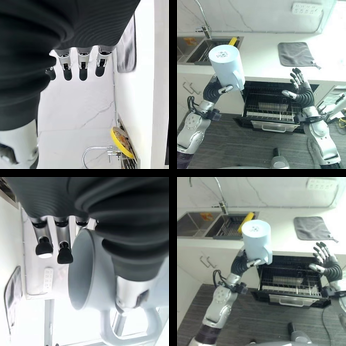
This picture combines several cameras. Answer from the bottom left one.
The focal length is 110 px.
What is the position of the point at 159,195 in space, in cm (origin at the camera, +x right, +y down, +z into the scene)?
(2.8, -2.5, 4.4)

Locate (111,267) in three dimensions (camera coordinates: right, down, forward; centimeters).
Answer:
(2.4, 0.5, 10.0)

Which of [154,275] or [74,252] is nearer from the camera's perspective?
[154,275]

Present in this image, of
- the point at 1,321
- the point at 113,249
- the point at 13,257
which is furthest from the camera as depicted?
the point at 13,257

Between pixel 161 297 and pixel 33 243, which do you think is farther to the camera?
pixel 33 243

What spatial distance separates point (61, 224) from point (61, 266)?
31.53 inches

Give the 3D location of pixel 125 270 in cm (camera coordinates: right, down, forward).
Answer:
(2.7, 0.6, 7.5)

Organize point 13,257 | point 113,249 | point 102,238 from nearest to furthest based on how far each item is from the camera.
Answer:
point 113,249 → point 102,238 → point 13,257

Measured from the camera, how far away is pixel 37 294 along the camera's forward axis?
885mm

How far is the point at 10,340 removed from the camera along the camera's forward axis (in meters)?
0.454

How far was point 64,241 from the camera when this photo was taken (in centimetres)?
13.2

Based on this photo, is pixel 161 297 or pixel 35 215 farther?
pixel 161 297

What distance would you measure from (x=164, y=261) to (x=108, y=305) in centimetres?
6.3

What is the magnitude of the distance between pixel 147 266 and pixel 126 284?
0.022m

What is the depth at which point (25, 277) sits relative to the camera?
32.13 inches

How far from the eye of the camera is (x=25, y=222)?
72.5 centimetres

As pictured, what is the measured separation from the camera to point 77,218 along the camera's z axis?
0.132 m

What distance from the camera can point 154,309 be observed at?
0.378 ft

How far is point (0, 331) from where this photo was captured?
0.367 metres

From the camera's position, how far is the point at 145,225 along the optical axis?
0.168 feet

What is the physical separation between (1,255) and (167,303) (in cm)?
48.4

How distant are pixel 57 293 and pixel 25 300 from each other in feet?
0.826

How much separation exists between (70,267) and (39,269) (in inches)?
28.94
